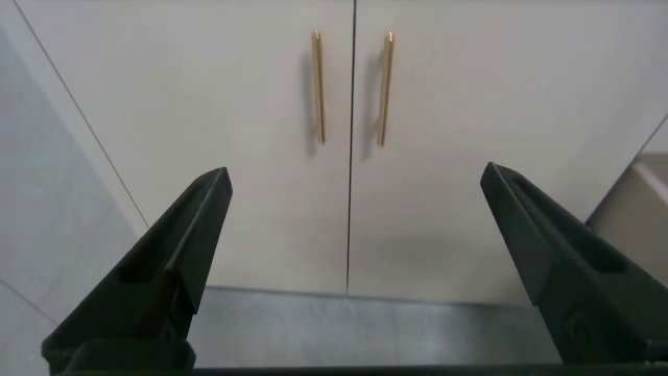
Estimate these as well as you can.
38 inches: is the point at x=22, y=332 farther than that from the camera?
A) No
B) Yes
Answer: A
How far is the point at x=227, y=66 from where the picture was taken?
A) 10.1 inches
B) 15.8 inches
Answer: B
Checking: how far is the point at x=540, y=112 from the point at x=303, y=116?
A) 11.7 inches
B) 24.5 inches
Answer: A
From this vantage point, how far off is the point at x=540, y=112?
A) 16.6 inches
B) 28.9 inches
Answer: A
